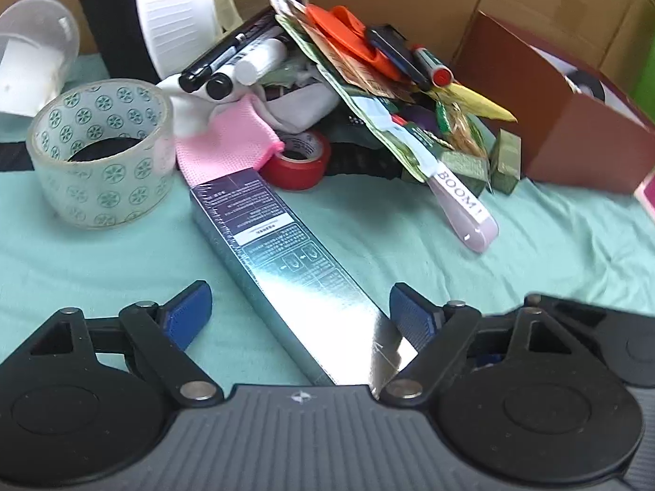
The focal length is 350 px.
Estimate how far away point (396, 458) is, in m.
0.043
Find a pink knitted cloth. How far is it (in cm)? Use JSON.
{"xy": [238, 140], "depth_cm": 20.7}
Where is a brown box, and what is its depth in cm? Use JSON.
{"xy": [578, 140], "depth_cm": 24.5}
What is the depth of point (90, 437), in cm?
4.1
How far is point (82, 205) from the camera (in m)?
0.155
